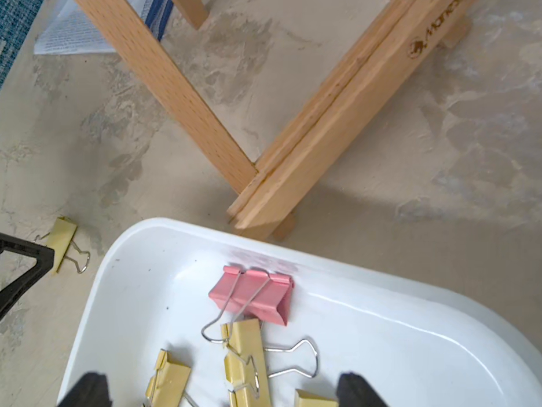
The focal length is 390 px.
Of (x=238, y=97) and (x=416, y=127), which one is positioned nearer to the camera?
(x=416, y=127)

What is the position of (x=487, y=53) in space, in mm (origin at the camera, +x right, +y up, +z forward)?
(129, 86, 250)

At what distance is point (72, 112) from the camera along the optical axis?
42.7 centimetres

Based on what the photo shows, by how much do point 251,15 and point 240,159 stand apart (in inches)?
6.75

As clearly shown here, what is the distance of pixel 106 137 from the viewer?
1.271 feet

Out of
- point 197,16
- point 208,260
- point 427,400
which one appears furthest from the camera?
point 197,16

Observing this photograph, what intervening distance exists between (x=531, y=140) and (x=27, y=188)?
47.2 centimetres

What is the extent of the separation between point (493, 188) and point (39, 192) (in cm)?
42.6

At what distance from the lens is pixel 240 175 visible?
0.24m

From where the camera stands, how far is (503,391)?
0.21m

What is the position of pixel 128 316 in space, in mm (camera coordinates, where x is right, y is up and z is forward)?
(-103, -75, 274)

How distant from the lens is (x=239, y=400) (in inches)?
9.77

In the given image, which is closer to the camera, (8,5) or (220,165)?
(220,165)

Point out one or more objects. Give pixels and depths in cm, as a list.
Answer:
- storage box [454, 375]: 21.9 cm

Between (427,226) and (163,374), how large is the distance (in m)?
0.19

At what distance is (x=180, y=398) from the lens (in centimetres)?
27.5

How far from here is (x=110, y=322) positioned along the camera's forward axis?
0.856 feet

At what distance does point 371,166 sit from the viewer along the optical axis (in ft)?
0.86
